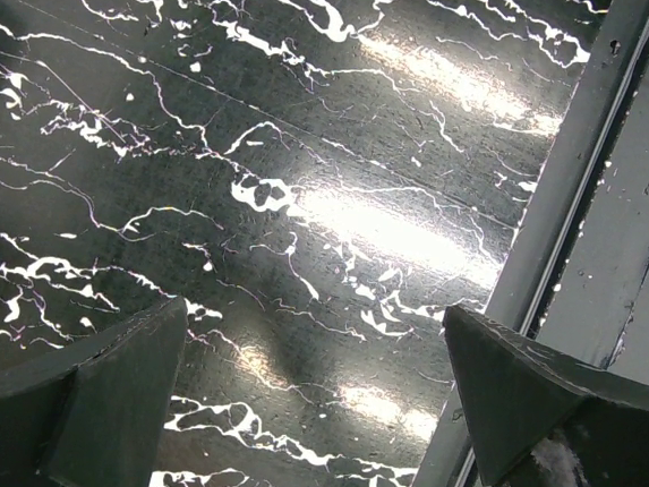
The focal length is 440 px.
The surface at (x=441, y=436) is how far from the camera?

12.7 inches

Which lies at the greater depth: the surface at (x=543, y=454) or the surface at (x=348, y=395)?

The surface at (x=348, y=395)

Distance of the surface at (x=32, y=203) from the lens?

11.6 inches

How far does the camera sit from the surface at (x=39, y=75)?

11.6 inches

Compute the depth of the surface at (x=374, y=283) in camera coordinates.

12.4 inches

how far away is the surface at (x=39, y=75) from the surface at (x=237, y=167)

5.7 inches

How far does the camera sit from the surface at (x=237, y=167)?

12.1 inches

